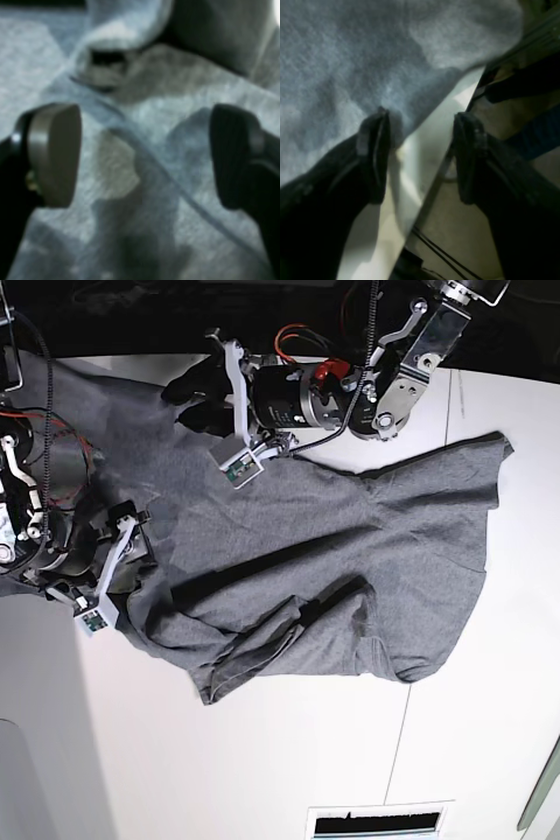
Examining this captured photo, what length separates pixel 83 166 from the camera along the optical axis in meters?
0.126

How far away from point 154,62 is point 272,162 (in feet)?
0.235

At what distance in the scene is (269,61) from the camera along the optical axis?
0.128 meters

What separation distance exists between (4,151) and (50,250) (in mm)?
75

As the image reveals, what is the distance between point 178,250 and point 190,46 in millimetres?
109

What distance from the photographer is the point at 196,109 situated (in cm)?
11.8

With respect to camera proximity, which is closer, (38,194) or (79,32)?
(38,194)

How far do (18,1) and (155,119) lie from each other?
0.099 metres

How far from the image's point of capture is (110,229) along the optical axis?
0.415 ft

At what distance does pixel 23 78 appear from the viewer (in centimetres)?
13.5

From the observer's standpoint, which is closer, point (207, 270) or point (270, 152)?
point (270, 152)

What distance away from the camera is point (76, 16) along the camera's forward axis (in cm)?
13.3

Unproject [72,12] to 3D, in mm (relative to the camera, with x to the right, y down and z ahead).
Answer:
(-36, -69, 133)

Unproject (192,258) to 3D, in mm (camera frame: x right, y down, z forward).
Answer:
(29, 66, 139)

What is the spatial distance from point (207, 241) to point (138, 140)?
0.067 metres

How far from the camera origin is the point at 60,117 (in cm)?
8.4

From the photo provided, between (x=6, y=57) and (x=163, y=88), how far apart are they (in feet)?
0.297

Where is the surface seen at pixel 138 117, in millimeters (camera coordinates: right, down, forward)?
(-1, -11, 119)

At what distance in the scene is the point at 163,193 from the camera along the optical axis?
4.98 inches

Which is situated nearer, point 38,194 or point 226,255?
point 38,194

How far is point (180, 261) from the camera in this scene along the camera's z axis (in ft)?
0.460
